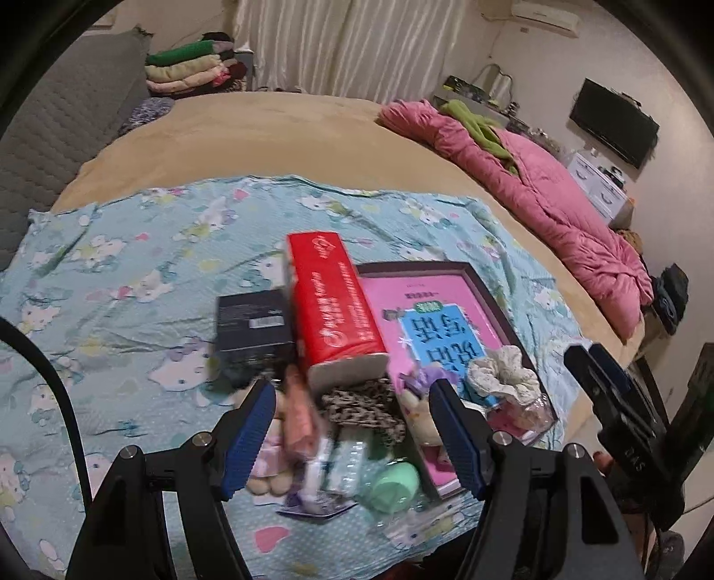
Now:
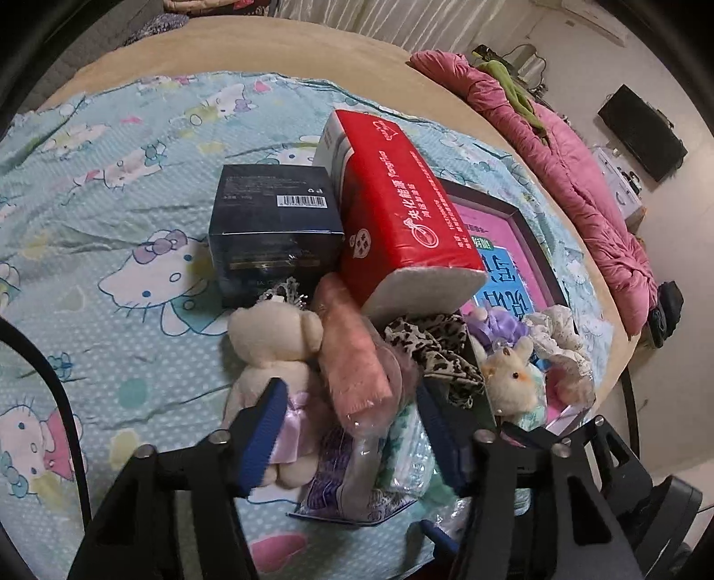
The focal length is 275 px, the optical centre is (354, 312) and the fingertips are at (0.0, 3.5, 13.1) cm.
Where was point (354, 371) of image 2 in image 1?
[294, 424]
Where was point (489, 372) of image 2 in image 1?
[415, 416]
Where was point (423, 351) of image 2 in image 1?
[343, 408]
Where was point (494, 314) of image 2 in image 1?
[423, 371]
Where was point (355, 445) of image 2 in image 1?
[306, 466]
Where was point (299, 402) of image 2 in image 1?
[276, 441]
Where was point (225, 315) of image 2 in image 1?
[232, 393]
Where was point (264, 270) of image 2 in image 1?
[253, 364]
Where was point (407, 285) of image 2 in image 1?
[324, 372]
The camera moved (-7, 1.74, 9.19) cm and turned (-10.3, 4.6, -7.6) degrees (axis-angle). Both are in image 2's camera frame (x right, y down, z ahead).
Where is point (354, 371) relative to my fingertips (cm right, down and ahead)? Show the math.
Match in image 1: (294, 424)
Lens distortion: too large to triangulate
Estimated depth ≈ 10.9 cm
Right of the camera = (x − centre x) × depth / focal length = (354 − 354) × 10.9 / 275 = 0.0 cm
Down from the camera = (y − centre y) × depth / focal length = (371 − 312) × 10.9 / 275 = 2.3 cm
From the fingertips = (right, down, depth) − fingertips = (0.0, 2.3, 10.9) − (0.0, 3.5, 13.1) = (0.0, -1.2, -2.2) cm
Would closing now pinch that exact spot? maybe
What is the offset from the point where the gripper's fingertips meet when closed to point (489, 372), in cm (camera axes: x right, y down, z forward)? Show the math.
Match in image 1: (415, 416)
Lens distortion: too large to triangulate
Estimated depth ≈ 18.0 cm
Right of the camera ≈ 9.8 cm
Down from the camera ≈ 4.4 cm
From the fingertips = (right, down, depth) − fingertips = (9.8, 4.4, 18.0) − (0.0, 3.5, 13.1) = (9.8, 0.9, 4.9) cm
Would closing now pinch that exact spot? no
